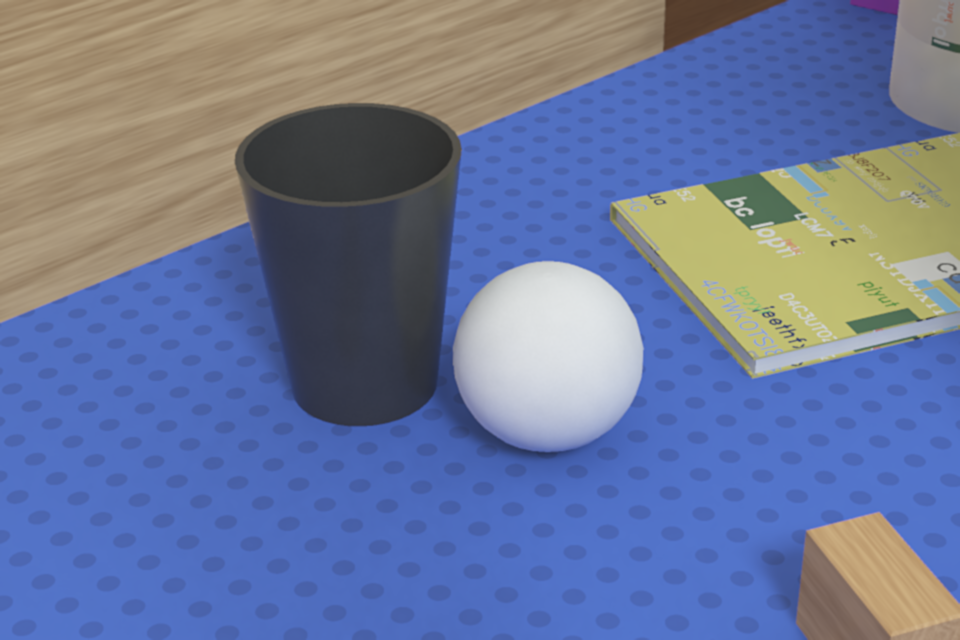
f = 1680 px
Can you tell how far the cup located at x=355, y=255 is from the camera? 564 mm
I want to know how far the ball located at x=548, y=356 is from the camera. 557 mm
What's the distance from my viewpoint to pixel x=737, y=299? 665 mm
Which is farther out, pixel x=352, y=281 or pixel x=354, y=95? pixel x=354, y=95
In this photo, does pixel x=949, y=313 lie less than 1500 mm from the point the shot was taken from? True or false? true
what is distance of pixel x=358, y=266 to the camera 567 mm
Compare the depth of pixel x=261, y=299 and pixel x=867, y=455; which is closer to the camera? pixel x=867, y=455
